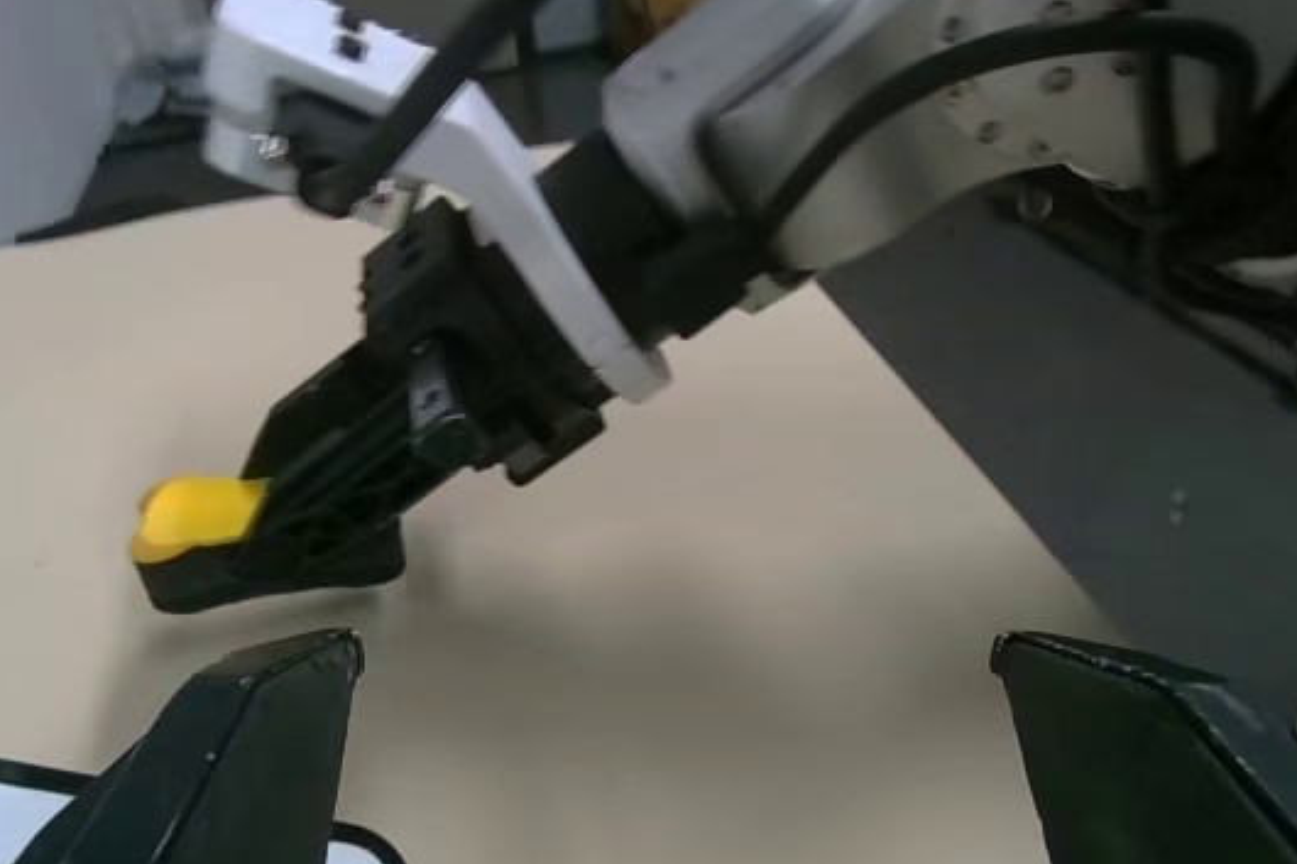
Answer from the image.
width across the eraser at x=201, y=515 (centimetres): 2.0
